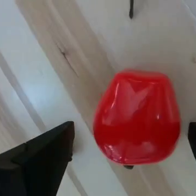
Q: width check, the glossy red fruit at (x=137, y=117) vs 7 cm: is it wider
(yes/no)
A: no
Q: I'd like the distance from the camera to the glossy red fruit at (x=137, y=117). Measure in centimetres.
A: 9.5 cm
